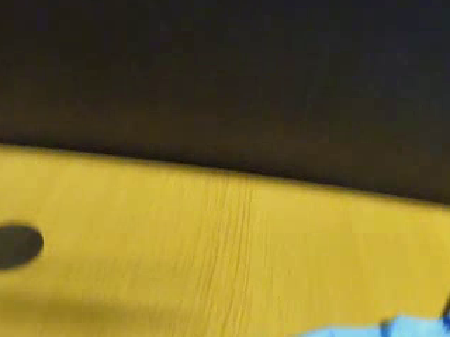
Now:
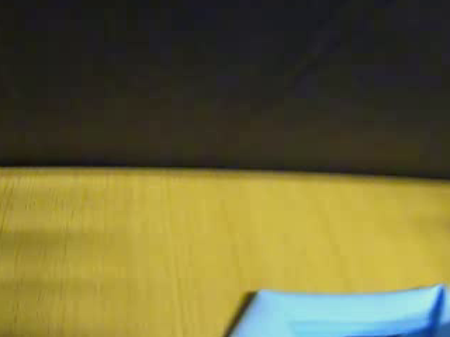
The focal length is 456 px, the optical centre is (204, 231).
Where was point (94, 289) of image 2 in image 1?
[340, 273]
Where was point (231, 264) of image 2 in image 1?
[438, 269]
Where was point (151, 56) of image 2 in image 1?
[419, 92]
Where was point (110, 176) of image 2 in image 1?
[336, 195]
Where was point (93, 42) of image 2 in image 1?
[388, 74]
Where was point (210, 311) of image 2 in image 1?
[428, 299]
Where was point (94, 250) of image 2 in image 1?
[335, 246]
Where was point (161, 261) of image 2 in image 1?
[387, 261]
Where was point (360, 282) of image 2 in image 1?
out of view
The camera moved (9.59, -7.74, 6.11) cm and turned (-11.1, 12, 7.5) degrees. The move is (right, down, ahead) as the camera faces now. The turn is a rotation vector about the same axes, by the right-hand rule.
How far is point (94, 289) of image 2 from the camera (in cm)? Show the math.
Same point in image 1: (340, 273)
Lens distortion: too large to triangulate
Estimated depth ≈ 27.1 cm
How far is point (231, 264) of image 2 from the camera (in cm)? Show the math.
Same point in image 1: (438, 269)
Lens distortion: too large to triangulate
Estimated depth ≈ 30.0 cm
